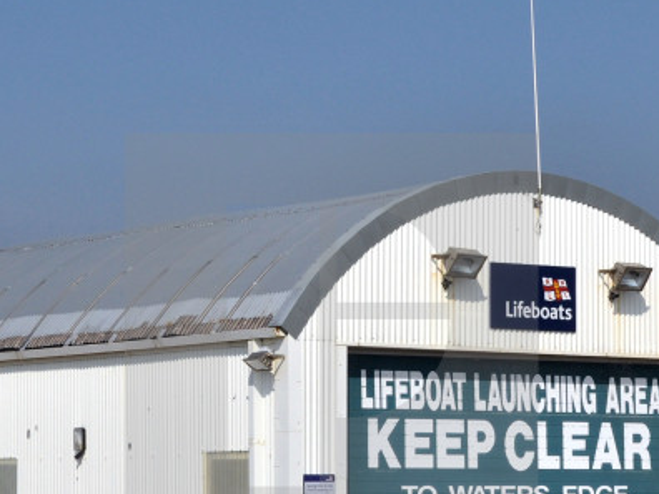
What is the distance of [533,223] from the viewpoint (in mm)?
22080

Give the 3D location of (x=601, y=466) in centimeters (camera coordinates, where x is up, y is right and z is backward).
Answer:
(-253, 313, -2267)

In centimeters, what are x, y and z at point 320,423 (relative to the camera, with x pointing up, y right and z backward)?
(-176, -9, -1967)

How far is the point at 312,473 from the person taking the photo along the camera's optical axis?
1942 cm

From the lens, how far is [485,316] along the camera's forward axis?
2150cm

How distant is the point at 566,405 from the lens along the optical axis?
73.6 ft

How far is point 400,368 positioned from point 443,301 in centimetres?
85

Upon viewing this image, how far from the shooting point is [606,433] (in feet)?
74.7

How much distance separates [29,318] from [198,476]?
399 cm

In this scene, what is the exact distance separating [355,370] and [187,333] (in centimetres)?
181

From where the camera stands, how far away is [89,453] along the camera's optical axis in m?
21.4

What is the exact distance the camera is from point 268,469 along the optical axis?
19.2 m

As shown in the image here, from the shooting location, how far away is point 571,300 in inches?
876

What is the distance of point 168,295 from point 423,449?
3.20 metres

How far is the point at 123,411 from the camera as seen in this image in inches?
826

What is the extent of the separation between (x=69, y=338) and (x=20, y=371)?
0.87 metres

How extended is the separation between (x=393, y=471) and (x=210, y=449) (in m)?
2.17

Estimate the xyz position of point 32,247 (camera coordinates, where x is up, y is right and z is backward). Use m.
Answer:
(0.00, -4.00, -26.71)
